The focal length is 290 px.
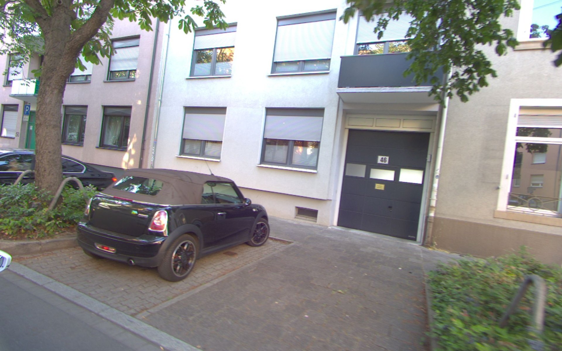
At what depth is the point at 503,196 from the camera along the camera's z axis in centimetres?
697

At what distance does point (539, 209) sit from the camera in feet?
22.5

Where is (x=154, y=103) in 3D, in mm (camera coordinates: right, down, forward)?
(-5344, -3227, 12045)

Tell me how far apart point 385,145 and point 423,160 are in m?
1.15

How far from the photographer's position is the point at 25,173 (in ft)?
20.7

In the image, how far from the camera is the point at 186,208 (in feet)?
13.2

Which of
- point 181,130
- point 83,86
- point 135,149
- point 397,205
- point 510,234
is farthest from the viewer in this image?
point 83,86

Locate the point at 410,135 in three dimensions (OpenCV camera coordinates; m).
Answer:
(3.78, -1.35, 8.50)

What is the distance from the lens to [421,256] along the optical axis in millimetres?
6574

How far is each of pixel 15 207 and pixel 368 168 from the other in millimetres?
8235

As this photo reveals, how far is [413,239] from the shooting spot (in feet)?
27.4

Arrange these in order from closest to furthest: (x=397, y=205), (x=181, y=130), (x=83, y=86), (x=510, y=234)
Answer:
(x=510, y=234) < (x=397, y=205) < (x=181, y=130) < (x=83, y=86)

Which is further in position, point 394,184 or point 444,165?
point 394,184

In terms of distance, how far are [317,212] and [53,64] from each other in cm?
714

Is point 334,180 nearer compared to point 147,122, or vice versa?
point 334,180

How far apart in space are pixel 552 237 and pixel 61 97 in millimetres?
10322

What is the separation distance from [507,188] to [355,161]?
12.7 ft

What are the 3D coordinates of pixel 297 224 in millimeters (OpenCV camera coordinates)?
(460, 1208, 8788)

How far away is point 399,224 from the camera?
852 centimetres

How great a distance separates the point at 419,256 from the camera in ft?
21.5

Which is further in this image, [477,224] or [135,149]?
[135,149]

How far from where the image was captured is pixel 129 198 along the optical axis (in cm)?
386

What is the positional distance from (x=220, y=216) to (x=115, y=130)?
39.5 ft
